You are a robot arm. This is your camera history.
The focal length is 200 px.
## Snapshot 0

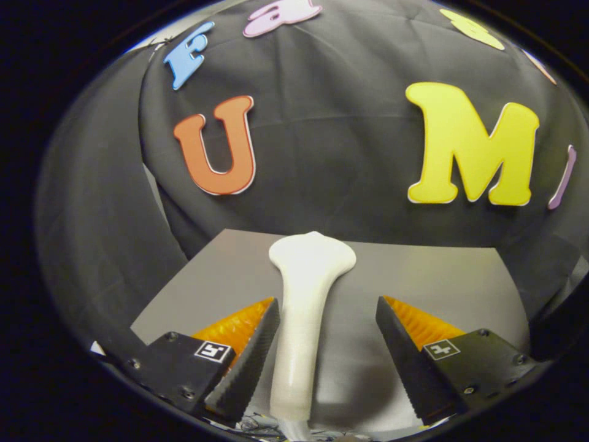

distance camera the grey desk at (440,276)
8.2 inches
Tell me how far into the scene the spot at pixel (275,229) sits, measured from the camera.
22.5 inches
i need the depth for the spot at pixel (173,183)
22.3 inches
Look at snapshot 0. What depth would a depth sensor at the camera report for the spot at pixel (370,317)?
7.2 inches
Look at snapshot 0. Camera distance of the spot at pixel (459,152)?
11.8 inches
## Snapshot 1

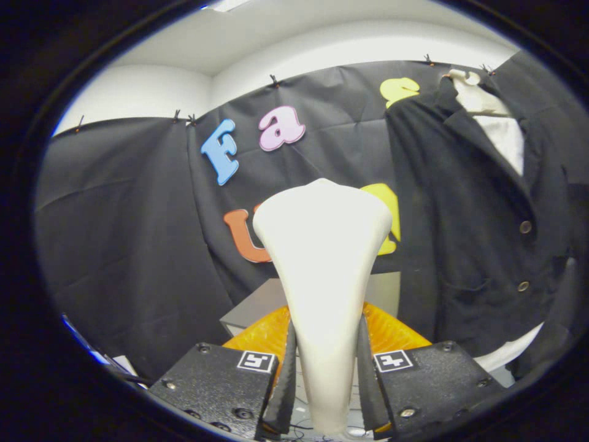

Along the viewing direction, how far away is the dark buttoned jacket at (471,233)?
7.8 inches
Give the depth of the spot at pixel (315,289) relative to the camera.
4.1 inches
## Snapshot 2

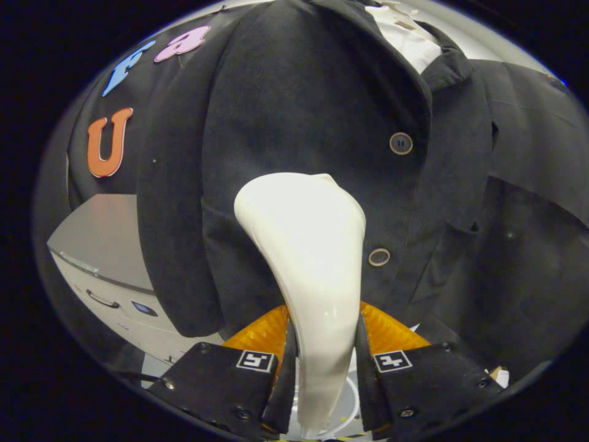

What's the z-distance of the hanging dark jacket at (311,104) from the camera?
5.1 inches
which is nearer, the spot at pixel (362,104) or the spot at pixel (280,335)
the spot at pixel (280,335)
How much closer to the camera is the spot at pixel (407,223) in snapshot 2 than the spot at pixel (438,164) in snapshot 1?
2.0 inches
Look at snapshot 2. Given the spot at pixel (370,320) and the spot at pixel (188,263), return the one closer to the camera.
the spot at pixel (370,320)
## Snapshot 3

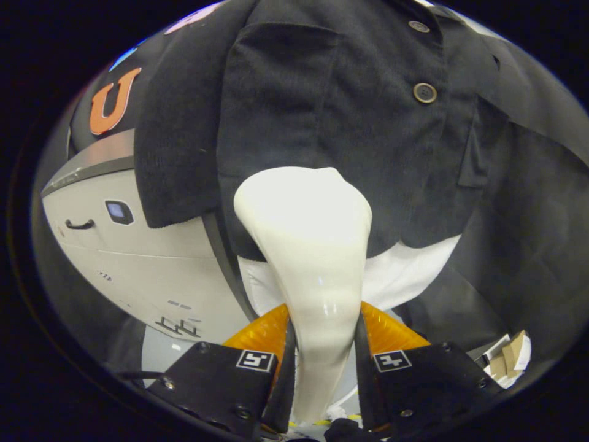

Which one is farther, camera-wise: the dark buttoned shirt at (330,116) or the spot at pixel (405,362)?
the dark buttoned shirt at (330,116)
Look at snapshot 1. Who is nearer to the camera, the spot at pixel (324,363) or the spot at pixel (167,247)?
the spot at pixel (324,363)
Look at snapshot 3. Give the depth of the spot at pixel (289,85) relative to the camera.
4.4 inches
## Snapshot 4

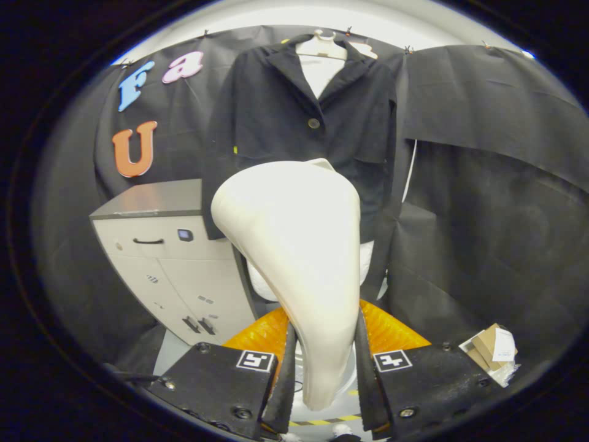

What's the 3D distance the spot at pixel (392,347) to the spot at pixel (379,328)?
0.7 inches
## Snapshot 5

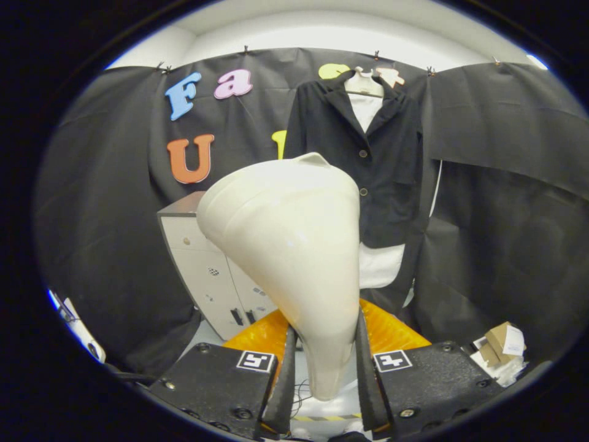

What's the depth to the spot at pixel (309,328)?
3.7 inches
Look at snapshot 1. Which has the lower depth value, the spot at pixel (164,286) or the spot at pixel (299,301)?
the spot at pixel (299,301)
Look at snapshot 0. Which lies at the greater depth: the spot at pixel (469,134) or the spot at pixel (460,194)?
the spot at pixel (460,194)
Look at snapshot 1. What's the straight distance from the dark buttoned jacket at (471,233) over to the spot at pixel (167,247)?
40.7 inches
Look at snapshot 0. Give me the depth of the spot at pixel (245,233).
15.8 inches
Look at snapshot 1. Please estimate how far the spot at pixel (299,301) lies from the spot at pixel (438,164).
10.8 inches
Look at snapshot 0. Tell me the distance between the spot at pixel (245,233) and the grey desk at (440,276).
14.1 inches
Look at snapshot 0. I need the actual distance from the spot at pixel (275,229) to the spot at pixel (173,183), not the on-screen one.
15.3 inches
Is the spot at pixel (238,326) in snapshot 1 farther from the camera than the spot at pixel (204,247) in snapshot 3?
yes
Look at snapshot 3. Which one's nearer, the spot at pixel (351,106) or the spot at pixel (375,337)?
the spot at pixel (375,337)
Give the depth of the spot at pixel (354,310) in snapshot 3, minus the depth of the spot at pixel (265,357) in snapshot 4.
1.6 inches
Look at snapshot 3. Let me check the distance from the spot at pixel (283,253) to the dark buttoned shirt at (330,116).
4.7 inches
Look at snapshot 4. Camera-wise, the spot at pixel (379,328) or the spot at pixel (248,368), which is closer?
the spot at pixel (248,368)
